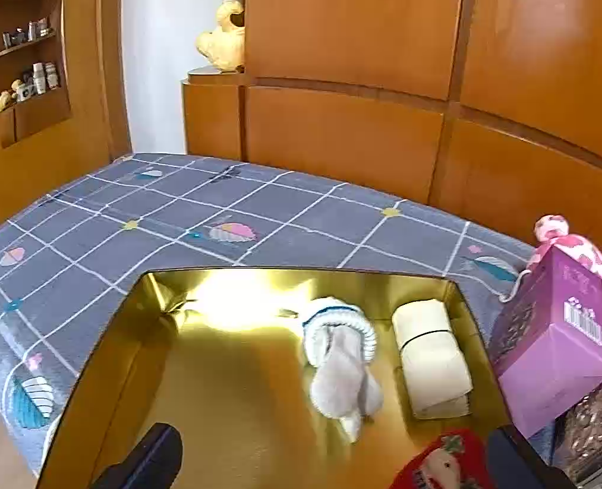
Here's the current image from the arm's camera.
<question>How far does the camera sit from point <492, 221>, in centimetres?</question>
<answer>51.9 cm</answer>
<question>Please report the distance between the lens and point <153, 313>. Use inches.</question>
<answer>12.6 in</answer>
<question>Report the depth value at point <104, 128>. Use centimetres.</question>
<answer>167.5 cm</answer>
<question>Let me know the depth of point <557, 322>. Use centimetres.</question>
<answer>17.6 cm</answer>
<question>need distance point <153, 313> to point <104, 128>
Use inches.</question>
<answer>69.9 in</answer>
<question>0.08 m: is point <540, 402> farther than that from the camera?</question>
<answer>yes</answer>
